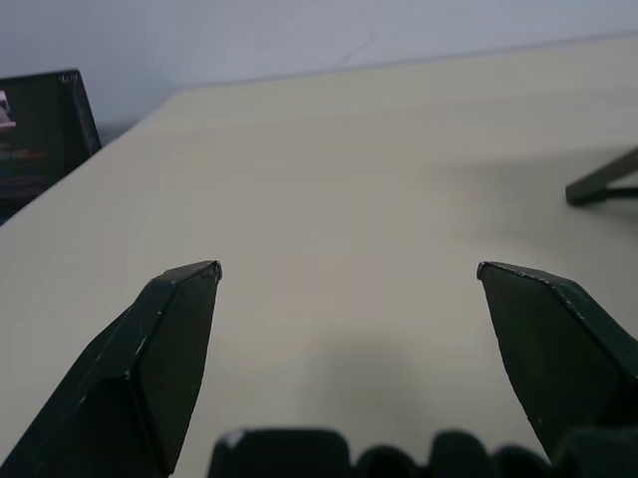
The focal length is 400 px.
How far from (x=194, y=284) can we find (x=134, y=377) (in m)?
0.027

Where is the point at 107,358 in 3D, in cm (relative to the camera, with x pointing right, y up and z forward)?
(-3.3, -1.8, 6.0)

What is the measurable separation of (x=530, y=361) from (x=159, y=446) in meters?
0.072

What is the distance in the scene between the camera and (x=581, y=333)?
0.218 feet

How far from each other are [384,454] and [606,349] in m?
0.039

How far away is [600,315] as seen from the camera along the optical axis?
68 mm

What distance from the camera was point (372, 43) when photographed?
64.9cm

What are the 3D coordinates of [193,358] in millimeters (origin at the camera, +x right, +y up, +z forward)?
(-26, -24, 81)

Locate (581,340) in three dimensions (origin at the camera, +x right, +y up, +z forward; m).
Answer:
(0.045, -0.017, 0.066)

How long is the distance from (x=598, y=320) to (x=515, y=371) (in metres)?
0.024

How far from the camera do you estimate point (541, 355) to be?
7.6cm

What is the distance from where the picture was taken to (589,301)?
7.1cm

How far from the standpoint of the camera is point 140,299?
71mm

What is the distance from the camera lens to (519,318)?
0.085 metres

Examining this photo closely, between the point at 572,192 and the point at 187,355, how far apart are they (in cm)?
25.7

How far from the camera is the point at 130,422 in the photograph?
0.202 ft

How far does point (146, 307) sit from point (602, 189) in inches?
10.21

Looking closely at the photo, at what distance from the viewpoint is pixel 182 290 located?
0.076m
